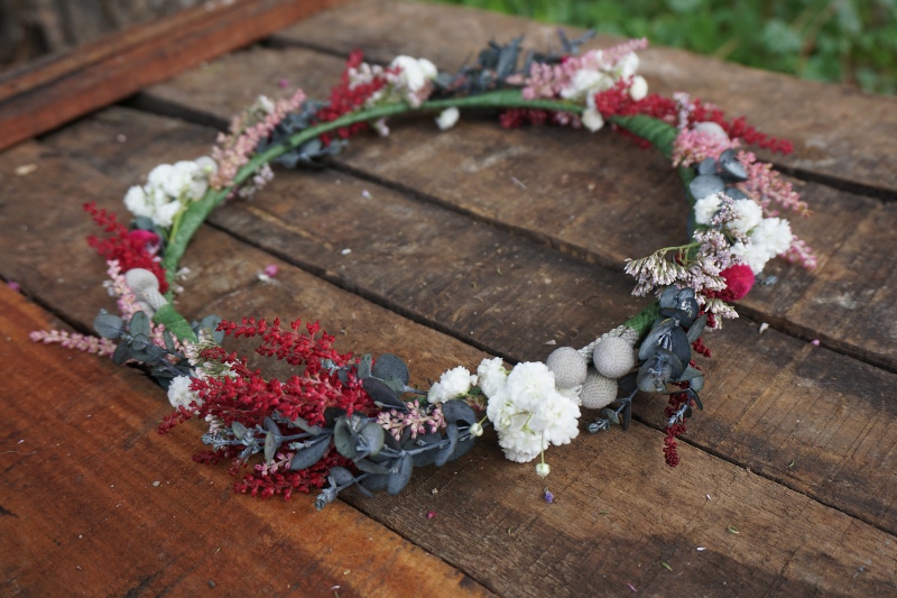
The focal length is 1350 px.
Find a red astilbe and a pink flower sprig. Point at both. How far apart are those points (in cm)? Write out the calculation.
Red astilbe: at (274, 396), depth: about 39.0 cm
Pink flower sprig: at (249, 137), depth: about 55.6 cm
Difference across the image: about 10.0 cm
Depth difference = 55.6 - 39.0 = 16.6 cm
Total distance = sqrt(difference across the image^2 + depth difference^2) = sqrt(10.0^2 + 16.6^2) = 19.4 cm
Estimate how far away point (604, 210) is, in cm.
51.2
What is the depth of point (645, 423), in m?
0.411
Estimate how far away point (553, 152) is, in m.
0.561
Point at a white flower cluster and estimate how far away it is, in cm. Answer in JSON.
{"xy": [526, 408], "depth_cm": 38.9}
